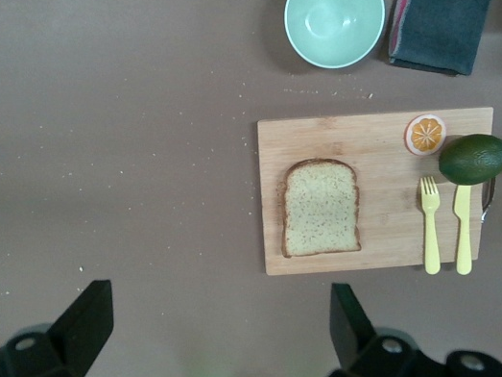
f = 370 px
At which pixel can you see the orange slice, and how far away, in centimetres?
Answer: x=426, y=135, 51.4 centimetres
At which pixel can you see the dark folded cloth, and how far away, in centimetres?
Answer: x=445, y=11, 47.6 centimetres
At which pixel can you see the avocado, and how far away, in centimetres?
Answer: x=474, y=160, 46.8 centimetres
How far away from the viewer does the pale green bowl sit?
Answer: 47.8 centimetres
